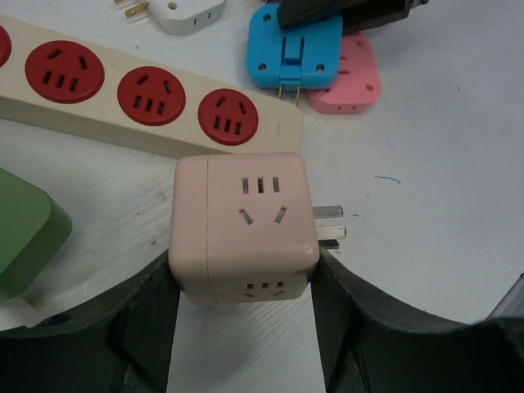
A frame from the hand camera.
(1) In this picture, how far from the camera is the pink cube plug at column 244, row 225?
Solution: 4.7 in.
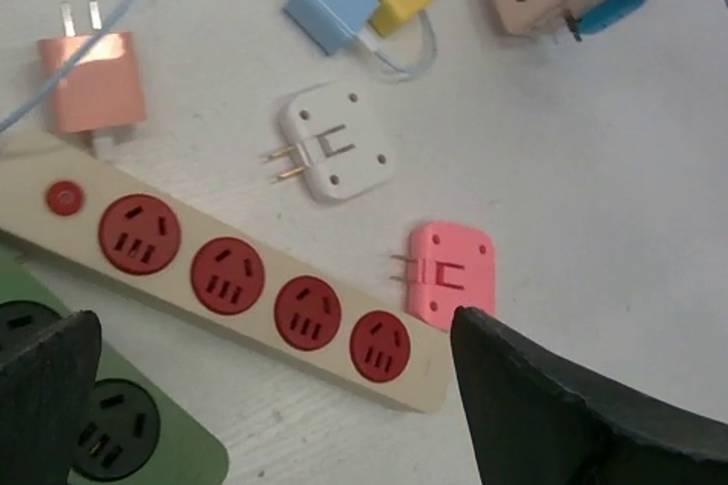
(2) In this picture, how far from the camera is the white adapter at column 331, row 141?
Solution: 13.3 in.
